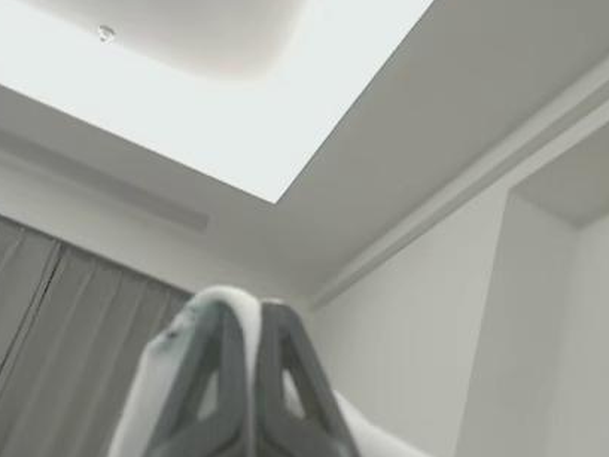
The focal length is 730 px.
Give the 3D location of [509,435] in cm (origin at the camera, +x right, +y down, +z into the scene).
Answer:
(58.4, 59.3, 209.9)

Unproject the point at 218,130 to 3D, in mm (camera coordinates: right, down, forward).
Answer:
(-355, -401, 3002)

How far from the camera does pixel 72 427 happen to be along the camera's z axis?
339.4 cm

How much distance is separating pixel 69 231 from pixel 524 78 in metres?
2.36

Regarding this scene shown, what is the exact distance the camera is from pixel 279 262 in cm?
380.3

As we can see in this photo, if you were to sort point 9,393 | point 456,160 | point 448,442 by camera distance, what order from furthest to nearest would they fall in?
point 9,393 → point 456,160 → point 448,442

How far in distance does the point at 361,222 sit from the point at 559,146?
45.45 inches

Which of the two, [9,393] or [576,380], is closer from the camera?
[576,380]

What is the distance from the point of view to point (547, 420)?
7.075ft

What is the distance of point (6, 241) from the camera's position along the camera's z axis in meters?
3.61

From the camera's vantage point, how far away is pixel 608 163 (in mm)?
2189

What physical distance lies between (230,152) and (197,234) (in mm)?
824

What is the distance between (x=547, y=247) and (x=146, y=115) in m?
1.67

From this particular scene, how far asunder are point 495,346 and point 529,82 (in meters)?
0.81

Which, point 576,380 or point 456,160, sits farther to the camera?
point 456,160

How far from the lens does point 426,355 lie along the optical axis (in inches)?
96.67

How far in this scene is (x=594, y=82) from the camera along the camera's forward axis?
214.2 centimetres

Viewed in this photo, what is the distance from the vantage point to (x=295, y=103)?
2.72 metres

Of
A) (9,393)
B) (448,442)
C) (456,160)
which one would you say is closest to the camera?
(448,442)

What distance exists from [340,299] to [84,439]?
4.669 feet

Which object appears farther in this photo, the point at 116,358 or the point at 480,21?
the point at 116,358

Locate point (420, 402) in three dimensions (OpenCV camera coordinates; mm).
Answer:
(369, 558, 2335)

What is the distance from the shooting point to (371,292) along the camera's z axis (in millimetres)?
3248
